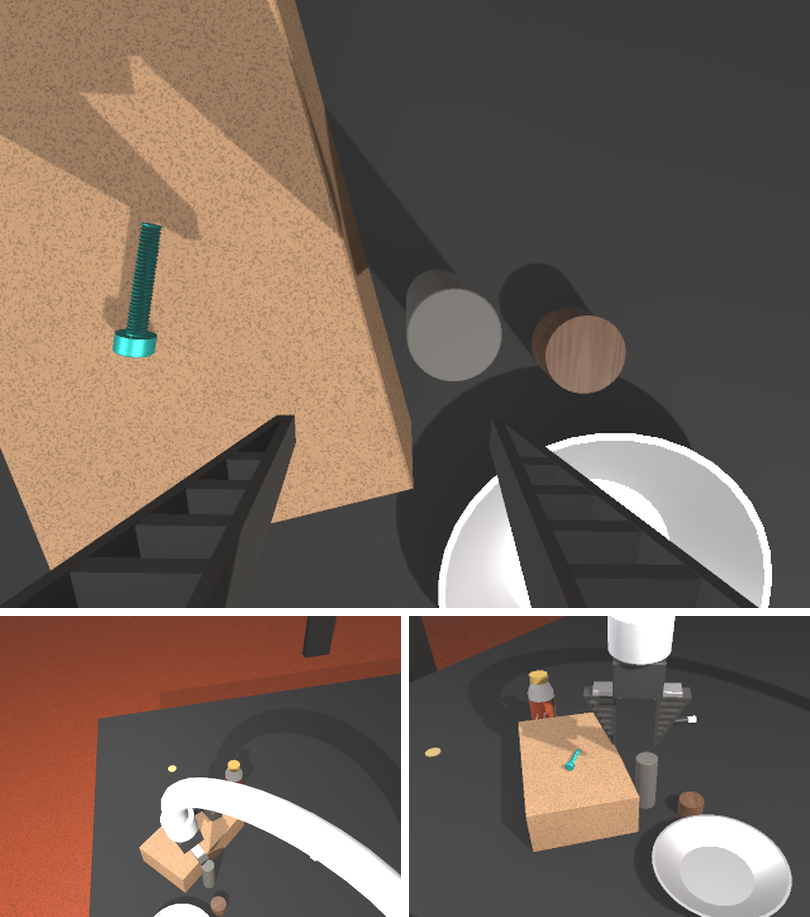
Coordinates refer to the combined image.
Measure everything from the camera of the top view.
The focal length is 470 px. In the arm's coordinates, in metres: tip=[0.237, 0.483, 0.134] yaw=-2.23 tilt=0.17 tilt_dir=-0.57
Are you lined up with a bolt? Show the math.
Bolt: pixel (142, 299)
Going straight down, the gripper lands at: (399, 333)
Gap right in the picture ≈ -0.077 m
Gap up in the picture ≈ 0.023 m
Picture right, in the arm's axes = (cos(yaw), sin(yaw)) = (cos(-2.23), sin(-2.23)) = (-0.612, -0.790)
Picture up, in the arm's axes = (-sin(yaw), cos(yaw)) = (0.790, -0.612)
Move = gap right × picture right + gap up × picture up = -0.077 × (-0.612, -0.790) + 0.023 × (0.790, -0.612) = (0.065, 0.047) m
New position = tip + move = (0.237, 0.483) + (0.065, 0.047) = (0.302, 0.530) m
Distance to move = √(0.065² + 0.047²) = 0.080 m
Lined up (within 0.02 m)? 0.080 ≥ 0.02, so no
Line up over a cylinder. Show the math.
Cylinder: pixel (451, 327)
Going straight down, the gripper lands at: (399, 333)
Gap right in the picture ≈ 0.015 m
Gap up in the picture ≈ 0.018 m
Picture right, in the arm's axes = (cos(yaw), sin(yaw)) = (cos(-2.23), sin(-2.23)) = (-0.612, -0.790)
Picture up, in the arm's axes = (-sin(yaw), cos(yaw)) = (0.790, -0.612)
Move = gap right × picture right + gap up × picture up = 0.015 × (-0.612, -0.790) + 0.018 × (0.790, -0.612) = (0.005, -0.023) m
New position = tip + move = (0.237, 0.483) + (0.005, -0.023) = (0.242, 0.460) m
Distance to move = √(0.005² + (-0.023)²) = 0.024 m
Lined up before moving (within 0.02 m)? 0.024 ≥ 0.02, so no
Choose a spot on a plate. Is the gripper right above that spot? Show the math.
Plate: pixel (642, 485)
Going straight down, the gripper lands at: (399, 333)
Gap right in the picture ≈ 0.111 m
Gap up in the picture ≈ -0.065 m
Picture right, in the arm's axes = (cos(yaw), sin(yaw)) = (cos(-2.23), sin(-2.23)) = (-0.612, -0.790)
Picture up, in the arm's axes = (-sin(yaw), cos(yaw)) = (0.790, -0.612)
Move = gap right × picture right + gap up × picture up = 0.111 × (-0.612, -0.790) + (-0.065) × (0.790, -0.612) = (-0.119, -0.048) m
New position = tip + move = (0.237, 0.483) + (-0.119, -0.048) = (0.118, 0.435) m
Distance to move = √((-0.119)² + (-0.048)²) = 0.128 m
Lined up (within 0.02 m)? 0.128 ≥ 0.02, so no
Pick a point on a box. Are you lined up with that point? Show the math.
Box: pixel (227, 265)
Going straight down, the gripper lands at: (399, 333)
Gap right in the picture ≈ -0.054 m
Gap up in the picture ≈ 0.033 m
Picture right, in the arm's axes = (cos(yaw), sin(yaw)) = (cos(-2.23), sin(-2.23)) = (-0.612, -0.790)
Picture up, in the arm's axes = (-sin(yaw), cos(yaw)) = (0.790, -0.612)
Move = gap right × picture right + gap up × picture up = -0.054 × (-0.612, -0.790) + 0.033 × (0.790, -0.612) = (0.059, 0.022) m
New position = tip + move = (0.237, 0.483) + (0.059, 0.022) = (0.296, 0.505) m
Distance to move = √(0.059² + 0.022²) = 0.063 m
Lined up (within 0.02 m)? 0.063 ≥ 0.02, so no
